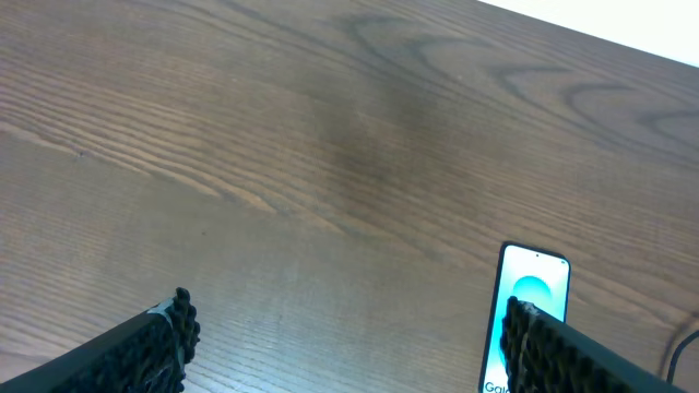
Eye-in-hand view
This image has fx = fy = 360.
Measured along the approach axis, the fingertips are short of the phone by 22.5 cm.
Taken left-right from the claw, the phone is located 18.9 cm right.
